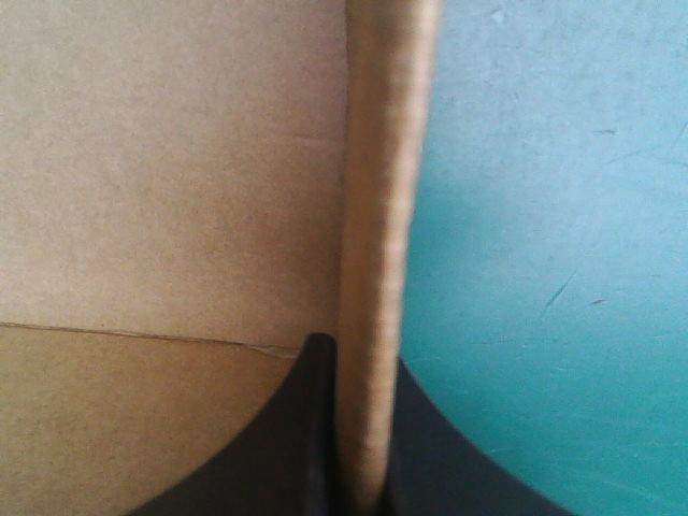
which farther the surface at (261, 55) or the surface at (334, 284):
surface at (334, 284)
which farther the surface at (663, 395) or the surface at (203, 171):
surface at (663, 395)
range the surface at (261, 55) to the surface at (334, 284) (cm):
7
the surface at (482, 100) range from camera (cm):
16
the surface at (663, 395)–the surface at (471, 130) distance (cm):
11
